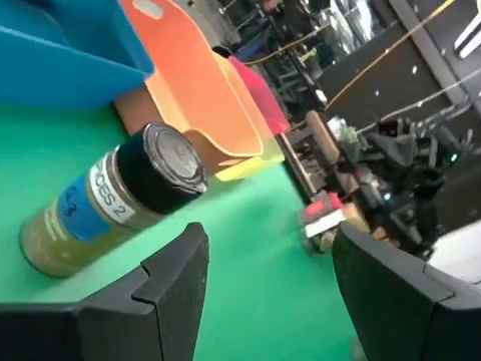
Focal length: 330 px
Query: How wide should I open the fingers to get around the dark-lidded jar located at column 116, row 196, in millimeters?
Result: 42mm
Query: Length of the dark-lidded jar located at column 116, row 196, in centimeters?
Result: 11.6cm
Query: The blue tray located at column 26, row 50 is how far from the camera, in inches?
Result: 7.5in
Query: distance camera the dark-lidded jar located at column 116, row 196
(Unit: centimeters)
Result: 15.9cm
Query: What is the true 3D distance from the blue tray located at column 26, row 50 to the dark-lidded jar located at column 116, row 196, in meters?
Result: 0.113m
